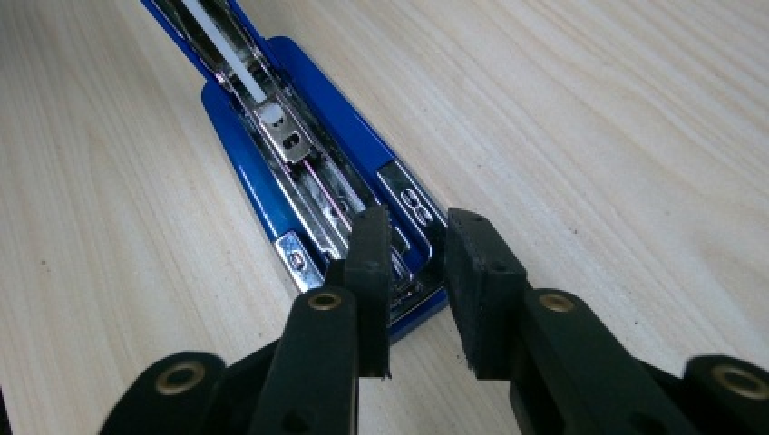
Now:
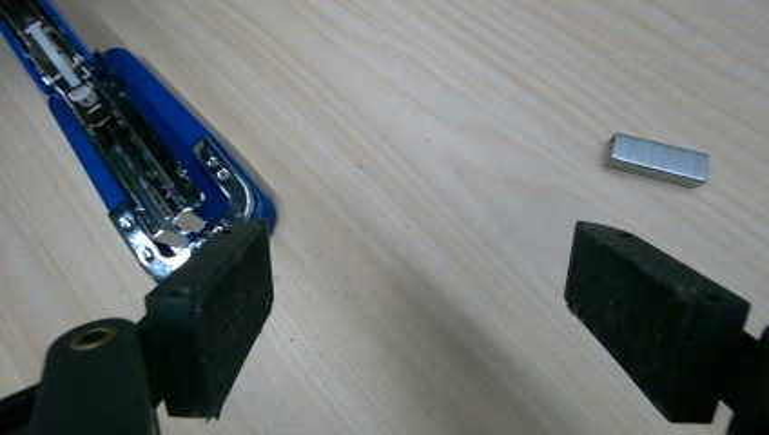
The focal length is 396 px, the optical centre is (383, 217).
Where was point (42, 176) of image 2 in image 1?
[179, 175]
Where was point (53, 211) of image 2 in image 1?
[188, 218]
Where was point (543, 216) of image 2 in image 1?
out of view
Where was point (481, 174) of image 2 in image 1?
[742, 270]
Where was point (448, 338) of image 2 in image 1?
out of view
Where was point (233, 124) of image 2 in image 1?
[411, 149]
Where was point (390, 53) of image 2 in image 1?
[616, 92]
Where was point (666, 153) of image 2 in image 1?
out of view
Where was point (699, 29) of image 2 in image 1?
out of view
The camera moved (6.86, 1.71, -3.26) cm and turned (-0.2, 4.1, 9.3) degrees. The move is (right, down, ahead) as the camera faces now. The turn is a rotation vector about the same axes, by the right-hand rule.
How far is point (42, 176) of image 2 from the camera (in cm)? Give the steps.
Same point in image 1: (179, 175)
Lens distortion: small
With the camera's turn undone = (179, 175) rotated by (0.2, -4.1, -9.3) degrees = (137, 209)
Parallax in x = 137 − 42 = 95 px
Pixels from centre = 137 − 383 = -246 px
Depth = (focal length × move right − pixels from centre × move ahead) / parallax = (396 × 6.86 − (-246) × (-3.26)) / 95 = (2716.56 − 801.96) / 95 = 1914.6 / 95 = 20.2 cm
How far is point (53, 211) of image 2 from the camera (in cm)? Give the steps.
Same point in image 1: (188, 218)
Lens distortion: small
With the camera's turn undone = (188, 218) rotated by (0.2, -4.1, -9.3) degrees = (154, 252)
Parallax in x = 154 − 53 = 101 px
Pixels from centre = 154 − 383 = -229 px
Depth = (focal length × move right − pixels from centre × move ahead) / parallax = (396 × 6.86 − (-229) × (-3.26)) / 101 = (2716.56 − 746.54) / 101 = 1970.02 / 101 = 19.5 cm
